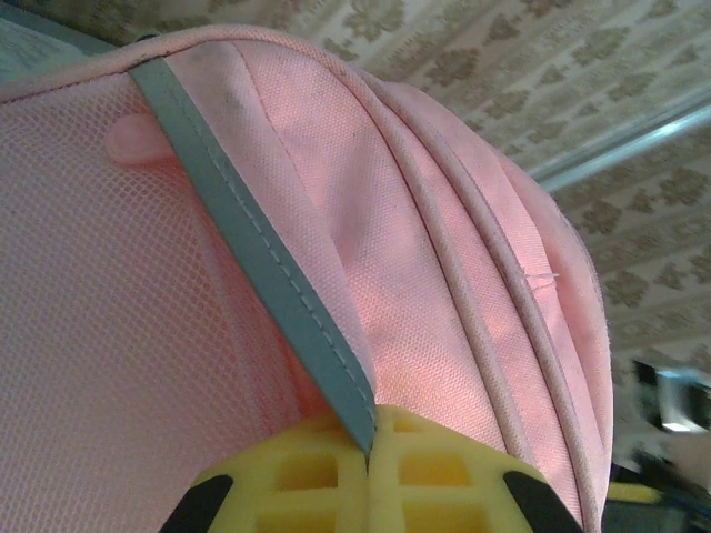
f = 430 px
1. How far does the point at (218, 74) lie from the point of view of this shot, in m?
about 0.107m
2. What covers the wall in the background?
Floral striped wallpaper
3. Say whether the point at (20, 176) is located less than 0.078m from the camera that shot this.
nope
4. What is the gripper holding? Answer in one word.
Backpack
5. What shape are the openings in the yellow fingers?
Roughly rectangular, with rounded corners
